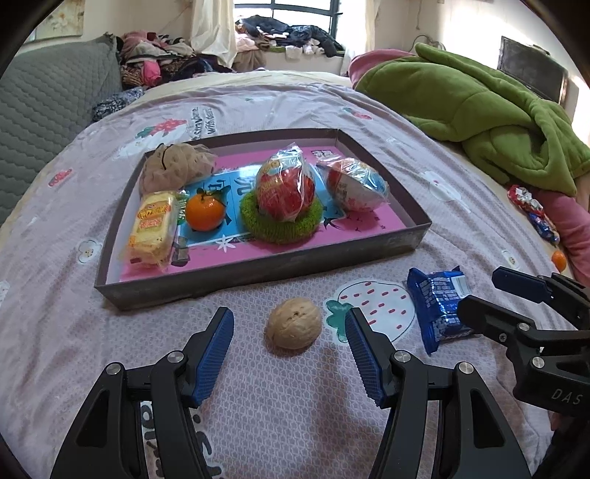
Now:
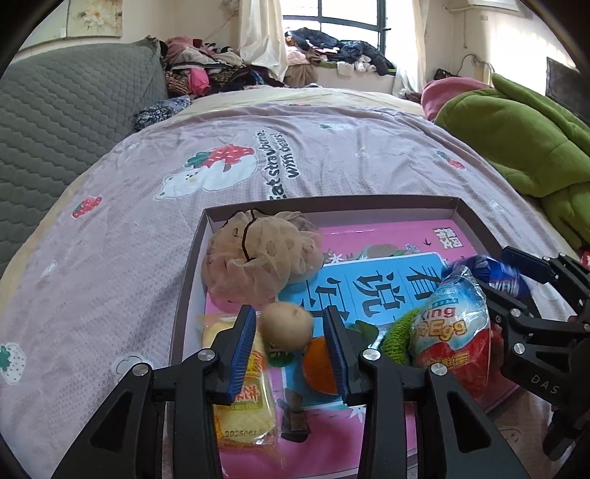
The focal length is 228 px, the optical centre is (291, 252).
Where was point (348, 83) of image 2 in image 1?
[295, 65]
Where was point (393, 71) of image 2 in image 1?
[341, 52]
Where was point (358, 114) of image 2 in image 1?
[283, 88]
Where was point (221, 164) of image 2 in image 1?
[161, 132]
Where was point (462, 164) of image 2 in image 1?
[370, 116]
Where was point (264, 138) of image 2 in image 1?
[196, 112]
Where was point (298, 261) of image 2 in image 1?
[193, 164]
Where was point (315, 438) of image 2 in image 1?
[192, 264]
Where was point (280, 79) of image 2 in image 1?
[229, 66]
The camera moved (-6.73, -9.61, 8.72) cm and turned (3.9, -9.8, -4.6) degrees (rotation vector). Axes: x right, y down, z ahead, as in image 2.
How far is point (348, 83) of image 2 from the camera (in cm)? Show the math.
Same point in image 1: (295, 65)
Lens distortion: too large to triangulate
Estimated depth ≈ 197.3 cm
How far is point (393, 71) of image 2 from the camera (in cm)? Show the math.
Same point in image 1: (341, 52)
Lens distortion: too large to triangulate
Estimated depth ≈ 184.5 cm
